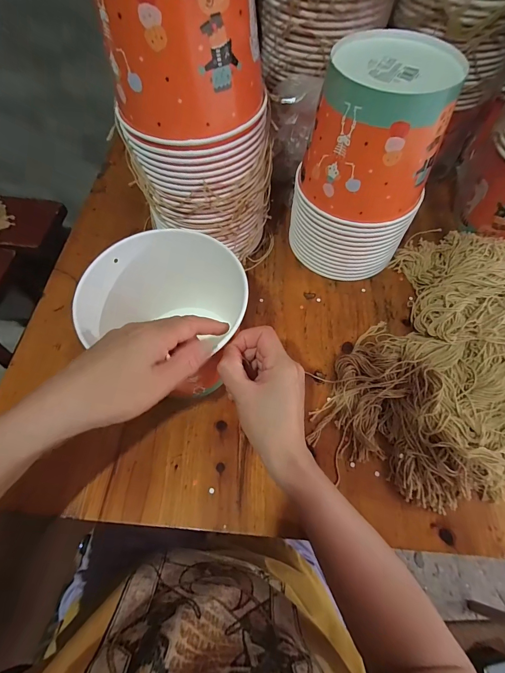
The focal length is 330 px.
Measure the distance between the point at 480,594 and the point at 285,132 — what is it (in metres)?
1.18

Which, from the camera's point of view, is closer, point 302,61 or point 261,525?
point 261,525

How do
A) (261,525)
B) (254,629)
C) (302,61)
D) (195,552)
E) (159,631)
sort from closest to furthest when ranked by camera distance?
(159,631), (254,629), (261,525), (195,552), (302,61)

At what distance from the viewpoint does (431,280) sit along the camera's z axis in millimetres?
452

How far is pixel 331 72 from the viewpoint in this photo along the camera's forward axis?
0.32m

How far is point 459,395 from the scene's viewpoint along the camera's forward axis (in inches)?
14.47

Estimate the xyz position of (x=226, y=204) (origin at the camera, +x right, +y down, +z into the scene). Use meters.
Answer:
(-0.031, -0.160, 0.394)

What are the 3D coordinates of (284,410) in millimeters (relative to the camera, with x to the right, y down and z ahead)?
(27, 62, 274)

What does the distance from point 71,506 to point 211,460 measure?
0.15 meters

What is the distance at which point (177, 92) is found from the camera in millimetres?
292

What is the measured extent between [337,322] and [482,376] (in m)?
0.18

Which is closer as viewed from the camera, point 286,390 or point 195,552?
point 286,390

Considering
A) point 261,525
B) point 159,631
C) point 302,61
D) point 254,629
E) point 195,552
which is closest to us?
point 159,631

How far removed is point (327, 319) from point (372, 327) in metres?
0.06

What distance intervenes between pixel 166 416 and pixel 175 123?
1.027 feet

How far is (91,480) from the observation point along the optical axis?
14.26 inches

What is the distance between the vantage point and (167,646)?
232 millimetres

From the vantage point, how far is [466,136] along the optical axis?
52.1 centimetres

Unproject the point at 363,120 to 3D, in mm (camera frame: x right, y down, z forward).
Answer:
(111, -216, 326)

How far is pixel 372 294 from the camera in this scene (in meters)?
0.47

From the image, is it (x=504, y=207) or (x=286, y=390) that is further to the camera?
(x=504, y=207)

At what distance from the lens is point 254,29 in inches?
11.57

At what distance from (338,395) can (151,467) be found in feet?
0.76
